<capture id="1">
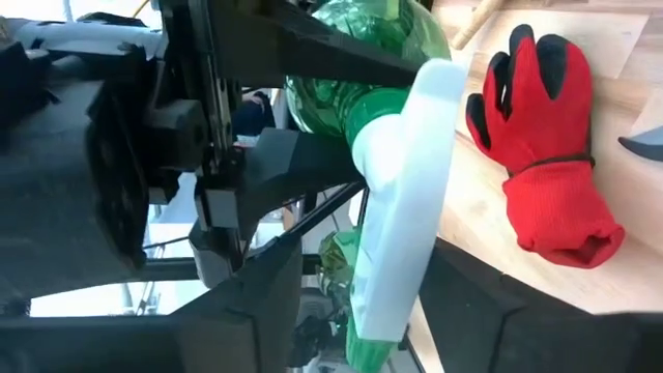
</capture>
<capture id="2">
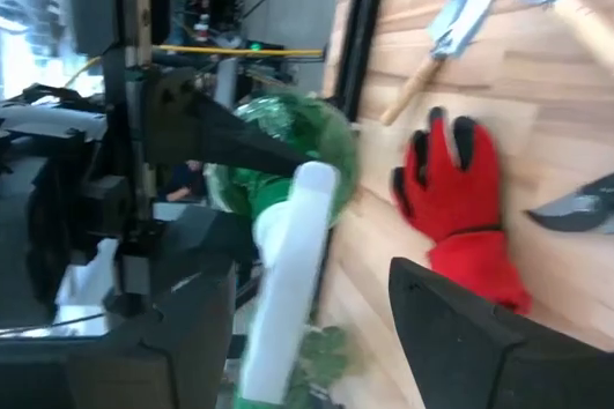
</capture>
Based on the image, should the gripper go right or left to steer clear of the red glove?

left

